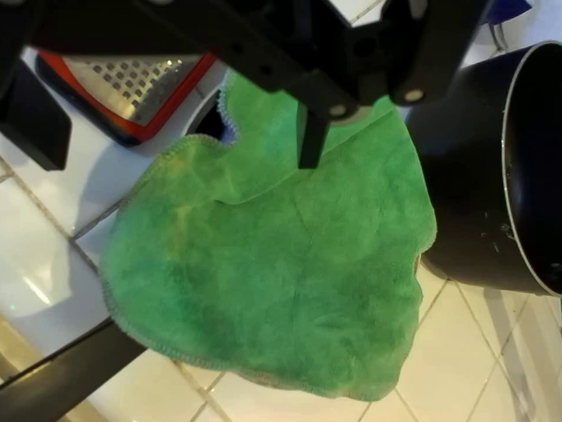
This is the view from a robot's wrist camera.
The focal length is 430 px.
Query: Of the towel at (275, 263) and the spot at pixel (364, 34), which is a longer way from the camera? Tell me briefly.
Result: The towel at (275, 263).
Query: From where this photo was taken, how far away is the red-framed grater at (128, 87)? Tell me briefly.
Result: 8.3 inches.
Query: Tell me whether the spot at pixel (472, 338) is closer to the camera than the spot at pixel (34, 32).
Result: no
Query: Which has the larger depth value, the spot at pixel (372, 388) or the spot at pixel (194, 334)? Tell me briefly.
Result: the spot at pixel (372, 388)
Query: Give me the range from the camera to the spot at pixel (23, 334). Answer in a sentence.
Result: That's 7.6 inches.
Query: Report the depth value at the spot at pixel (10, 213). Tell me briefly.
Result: About 7.4 inches from the camera.
